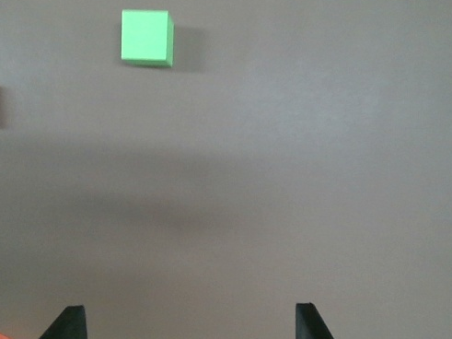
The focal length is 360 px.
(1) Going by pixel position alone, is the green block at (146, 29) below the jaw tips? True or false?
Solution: False
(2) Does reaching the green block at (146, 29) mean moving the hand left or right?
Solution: Left
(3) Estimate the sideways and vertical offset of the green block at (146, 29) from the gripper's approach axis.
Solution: Left: 7.5 cm and up: 21.6 cm
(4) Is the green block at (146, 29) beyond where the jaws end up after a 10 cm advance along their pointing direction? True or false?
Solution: True
